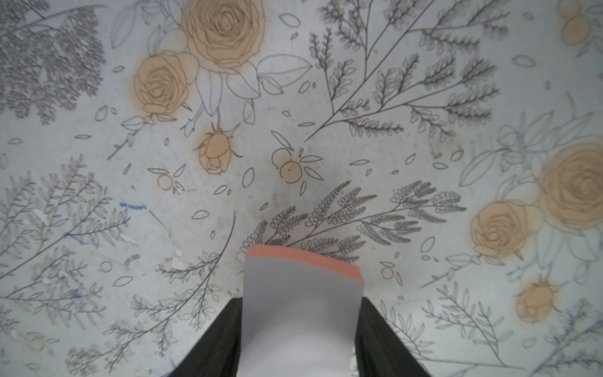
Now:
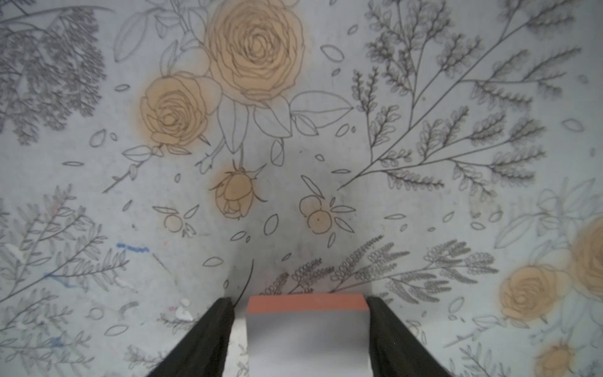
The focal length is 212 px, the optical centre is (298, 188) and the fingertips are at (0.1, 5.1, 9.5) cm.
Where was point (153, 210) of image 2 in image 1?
[148, 172]
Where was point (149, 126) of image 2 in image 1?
[141, 99]
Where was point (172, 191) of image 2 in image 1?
[163, 153]
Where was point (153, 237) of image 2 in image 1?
[149, 195]
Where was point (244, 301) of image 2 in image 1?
[229, 250]
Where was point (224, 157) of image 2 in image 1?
[204, 120]
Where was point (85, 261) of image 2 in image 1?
[95, 220]
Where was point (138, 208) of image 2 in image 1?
[136, 171]
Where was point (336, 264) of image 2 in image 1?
[309, 211]
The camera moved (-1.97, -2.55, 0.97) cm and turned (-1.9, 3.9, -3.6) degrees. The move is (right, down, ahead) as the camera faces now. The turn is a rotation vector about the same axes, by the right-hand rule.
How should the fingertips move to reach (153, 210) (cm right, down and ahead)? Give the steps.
In image 1: (148, 172)
Lens distortion: small
With the camera's turn undone = (148, 172) rotated by (1.9, -3.9, 3.6) degrees = (126, 153)
Shift in y = 153 − 210 = -57 px
Pixels from centre = 153 − 188 = -35 px
Depth = (focal length × move down − pixels from centre × move ahead) ÷ shift = (212 × (-2.55) − (-35) × 0.97) ÷ (-57) = (-540.6 − (-33.95)) ÷ (-57) = -506.65 ÷ (-57) = 8.9 cm
Right of the camera = (x − centre x) × depth ÷ focal length = (153 − 298) × 8.9 ÷ 212 = -6.1 cm
Down from the camera = (y − centre y) × depth ÷ focal length = (210 − 188) × 8.9 ÷ 212 = 0.9 cm
Offset = (right, down, depth) − fingertips = (-6.1, 0.9, 8.9) − (0.1, 5.1, 9.5) = (-6.2, -4.2, -0.6) cm
Between the fingers? no
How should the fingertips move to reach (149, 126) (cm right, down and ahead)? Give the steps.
In image 1: (141, 99)
Lens distortion: small
With the camera's turn undone = (141, 99) rotated by (1.9, -3.9, 3.6) degrees = (121, 74)
Shift in y = 74 − 126 = -52 px
Pixels from centre = 74 − 188 = -114 px
Depth = (focal length × move down − pixels from centre × move ahead) ÷ shift = (212 × (-2.55) − (-114) × 0.97) ÷ (-52) = (-540.6 − (-110.58)) ÷ (-52) = -430.02 ÷ (-52) = 8.3 cm
Right of the camera = (x − centre x) × depth ÷ focal length = (149 − 298) × 8.3 ÷ 212 = -5.8 cm
Down from the camera = (y − centre y) × depth ÷ focal length = (126 − 188) × 8.3 ÷ 212 = -2.4 cm
Offset = (right, down, depth) − fingertips = (-5.8, -2.4, 8.3) − (0.1, 5.1, 9.5) = (-5.9, -7.5, -1.2) cm
Between the fingers? no
